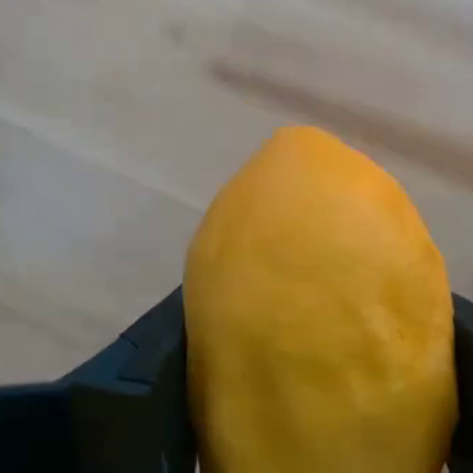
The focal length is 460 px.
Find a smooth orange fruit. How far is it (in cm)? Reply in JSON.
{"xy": [323, 395], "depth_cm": 7.0}
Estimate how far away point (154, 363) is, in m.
0.067
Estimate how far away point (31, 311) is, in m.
0.160
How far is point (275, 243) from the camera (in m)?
0.076
